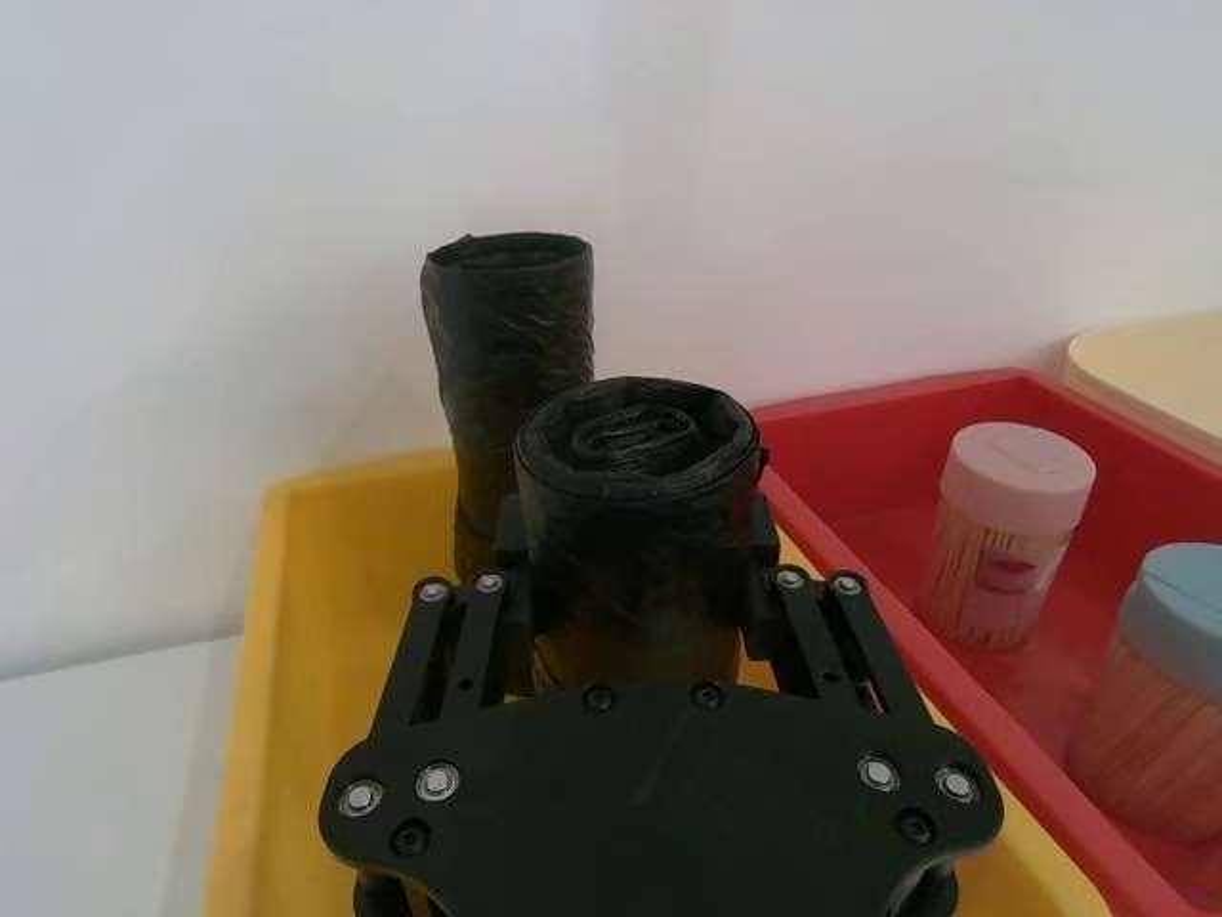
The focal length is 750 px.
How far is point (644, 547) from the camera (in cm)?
15.0
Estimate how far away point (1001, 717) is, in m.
0.204
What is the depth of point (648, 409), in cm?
16.3
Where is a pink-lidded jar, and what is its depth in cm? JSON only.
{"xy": [1016, 478], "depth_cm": 27.9}
